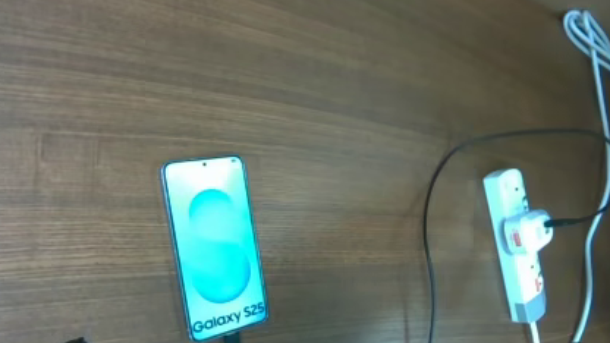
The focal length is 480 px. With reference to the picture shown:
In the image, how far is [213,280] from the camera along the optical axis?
383 millimetres

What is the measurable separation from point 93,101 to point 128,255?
116 mm

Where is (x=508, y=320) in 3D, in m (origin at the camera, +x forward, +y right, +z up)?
(0.597, 0.267, -0.195)

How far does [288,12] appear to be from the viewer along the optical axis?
18.21 inches

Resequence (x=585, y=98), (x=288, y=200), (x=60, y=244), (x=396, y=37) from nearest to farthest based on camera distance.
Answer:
(x=60, y=244) → (x=288, y=200) → (x=396, y=37) → (x=585, y=98)

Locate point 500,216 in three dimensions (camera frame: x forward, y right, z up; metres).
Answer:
(0.587, 0.249, -0.057)

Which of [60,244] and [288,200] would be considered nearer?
[60,244]

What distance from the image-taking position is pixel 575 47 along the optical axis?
2.527 feet

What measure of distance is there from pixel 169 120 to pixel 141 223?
0.276ft

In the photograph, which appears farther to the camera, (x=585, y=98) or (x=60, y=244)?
(x=585, y=98)

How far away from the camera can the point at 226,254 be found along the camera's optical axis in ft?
1.285

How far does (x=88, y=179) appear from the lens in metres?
0.351

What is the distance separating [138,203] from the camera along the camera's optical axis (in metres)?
0.367

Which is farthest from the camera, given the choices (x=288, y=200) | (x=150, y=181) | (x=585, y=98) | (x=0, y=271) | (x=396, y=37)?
(x=585, y=98)

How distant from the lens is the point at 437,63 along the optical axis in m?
0.575

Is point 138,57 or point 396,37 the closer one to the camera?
point 138,57

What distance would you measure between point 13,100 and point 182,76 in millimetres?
120

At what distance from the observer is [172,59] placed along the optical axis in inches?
15.59

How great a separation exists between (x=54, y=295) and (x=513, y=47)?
63.5 centimetres

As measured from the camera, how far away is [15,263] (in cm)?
32.0

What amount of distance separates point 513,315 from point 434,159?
0.797 ft

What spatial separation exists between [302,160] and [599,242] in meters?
0.588

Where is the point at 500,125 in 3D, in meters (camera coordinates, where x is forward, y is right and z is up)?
(0.632, 0.266, 0.062)
